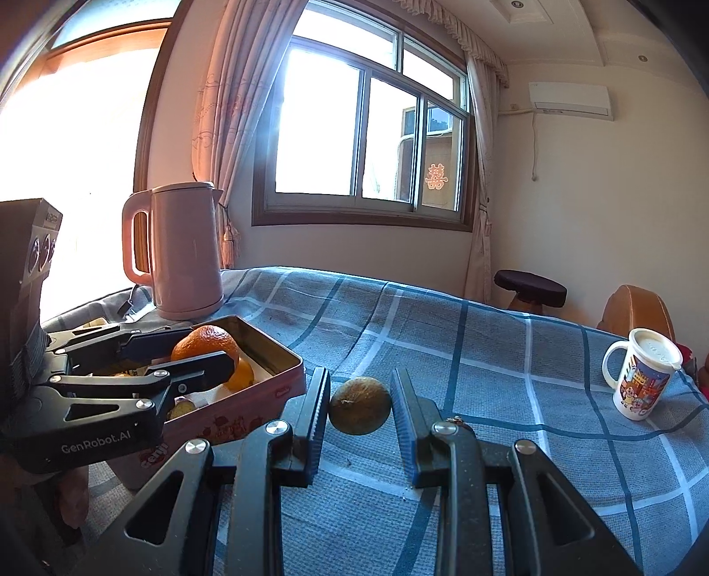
pixel 484,220 distance from lens (feet): 6.9
estimated depth of pixel 215,428 (feet): 0.6
pixel 348,221 depth estimate (feet): 4.7
closer: pixel 445,433 or pixel 303,338: pixel 445,433
